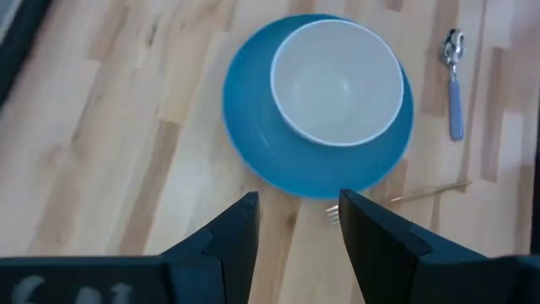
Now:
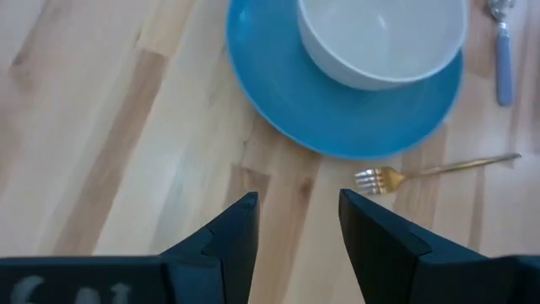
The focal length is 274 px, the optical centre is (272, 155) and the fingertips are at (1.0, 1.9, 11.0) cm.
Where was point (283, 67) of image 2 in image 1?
[268, 128]
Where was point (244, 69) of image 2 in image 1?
[236, 135]
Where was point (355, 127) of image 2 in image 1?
[328, 171]
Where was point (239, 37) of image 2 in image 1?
[232, 107]
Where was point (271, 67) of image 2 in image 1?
[258, 129]
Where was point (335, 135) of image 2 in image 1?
[311, 179]
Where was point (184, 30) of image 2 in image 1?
[191, 102]
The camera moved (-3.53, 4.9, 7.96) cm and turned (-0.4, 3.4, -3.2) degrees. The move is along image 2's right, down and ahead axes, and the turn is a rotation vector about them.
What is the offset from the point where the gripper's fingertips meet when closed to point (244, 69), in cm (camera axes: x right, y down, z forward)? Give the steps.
Same point in image 1: (236, 135)
Lens distortion: small
Without the rotation = (236, 135) rotated by (0.4, -3.4, 3.2) degrees = (221, 130)
Disparity in y = 130 - 69 = 61 px
Pixels from centre = 130 - 155 = -25 px
Depth = (focal length · move down - pixels from centre · move ahead) / disparity = (274 · 4.9 - (-25) · 7.96) / 61 = (1342.6 - (-199)) / 61 = 1541.6 / 61 = 25.3 cm
Right of the camera = (x - centre x) · depth / focal length = (244 - 272) · 25.3 / 274 = -2.6 cm
Down from the camera = (y - centre y) · depth / focal length = (69 - 155) · 25.3 / 274 = -7.9 cm
From the fingertips = (right, down, depth) - fingertips = (-2.6, -7.9, 25.3) - (1.0, 1.9, 11.0) = (-3.6, -9.8, 14.3) cm
Between the fingers? no
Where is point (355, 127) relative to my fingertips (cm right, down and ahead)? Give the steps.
Same point in image 1: (328, 171)
Lens distortion: small
Without the rotation = (328, 171) rotated by (0.4, -3.4, 3.2) degrees = (310, 172)
Disparity in x = 310 - 355 = -45 px
Pixels from centre = 310 - 272 = 38 px
Depth = (focal length · move right - pixels from centre · move ahead) / disparity = (274 · (-3.53) - 38 · 7.96) / (-45) = (-967.22 - 302.48) / (-45) = -1269.7 / (-45) = 28.2 cm
Right of the camera = (x - centre x) · depth / focal length = (355 - 272) · 28.2 / 274 = 8.5 cm
Down from the camera = (y - centre y) · depth / focal length = (127 - 155) · 28.2 / 274 = -2.9 cm
From the fingertips = (right, down, depth) - fingertips = (8.5, -2.9, 28.2) - (1.0, 1.9, 11.0) = (7.5, -4.8, 17.2) cm
Between the fingers? no
